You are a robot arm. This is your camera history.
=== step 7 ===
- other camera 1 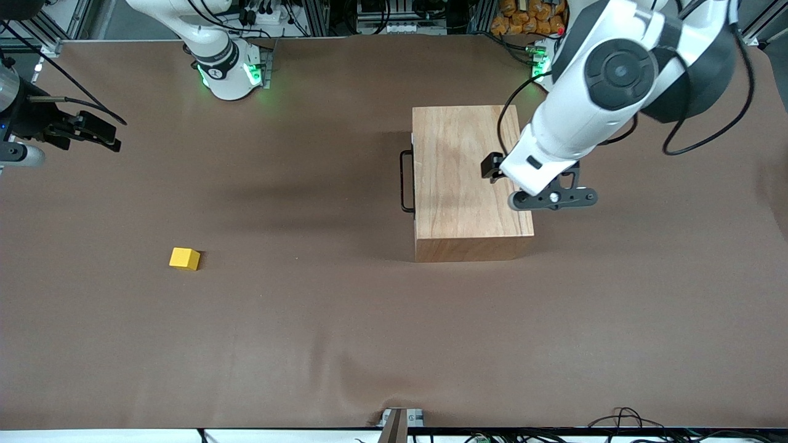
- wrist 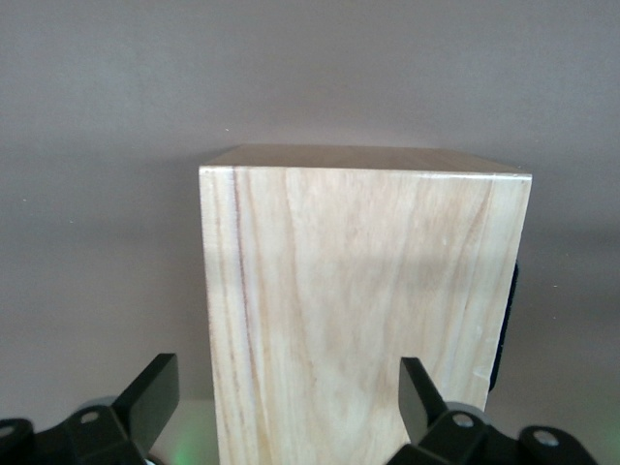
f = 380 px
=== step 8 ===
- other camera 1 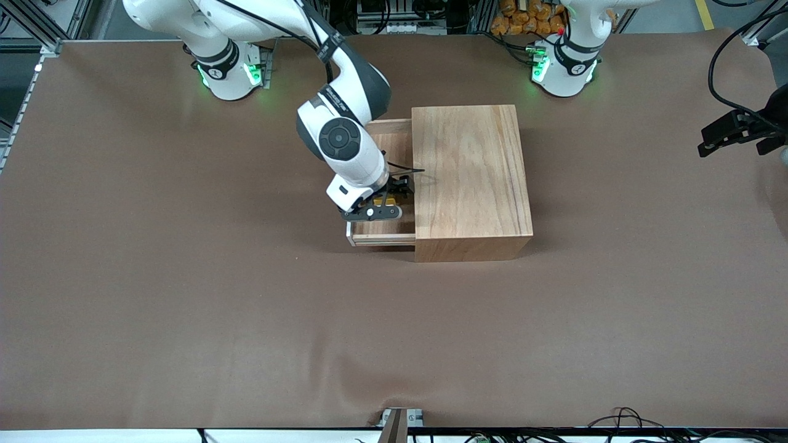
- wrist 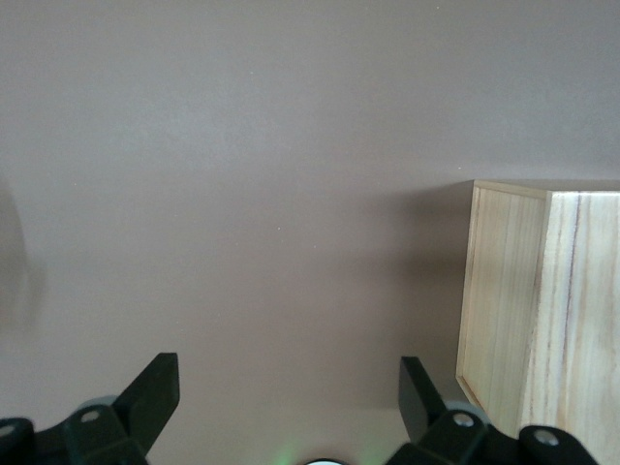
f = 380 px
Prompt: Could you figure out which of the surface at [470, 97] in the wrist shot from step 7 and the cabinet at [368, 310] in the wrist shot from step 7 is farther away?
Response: the surface at [470, 97] in the wrist shot from step 7

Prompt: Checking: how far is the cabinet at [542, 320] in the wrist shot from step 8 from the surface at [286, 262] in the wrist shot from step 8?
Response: 0.372 metres

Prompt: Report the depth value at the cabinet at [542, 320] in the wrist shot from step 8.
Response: 0.410 metres

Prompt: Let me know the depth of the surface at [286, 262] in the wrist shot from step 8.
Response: 0.627 metres

